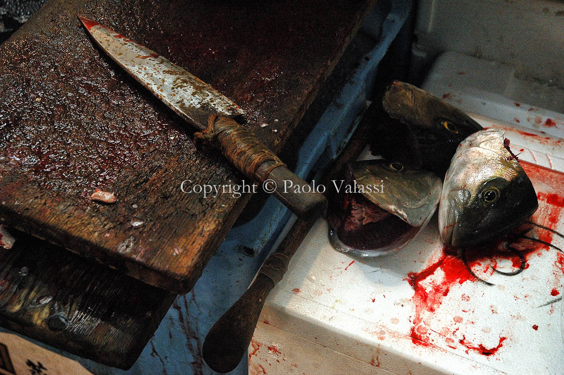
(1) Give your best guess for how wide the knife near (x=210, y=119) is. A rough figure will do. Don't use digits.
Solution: Five centimetres.
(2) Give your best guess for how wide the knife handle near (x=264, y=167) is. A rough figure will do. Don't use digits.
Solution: Three centimetres.
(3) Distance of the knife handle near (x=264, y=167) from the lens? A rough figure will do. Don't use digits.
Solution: Sixty centimetres.
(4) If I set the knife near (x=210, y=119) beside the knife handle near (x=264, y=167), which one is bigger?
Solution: The knife.
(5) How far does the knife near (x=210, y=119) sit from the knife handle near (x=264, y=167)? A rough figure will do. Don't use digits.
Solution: Seven centimetres.
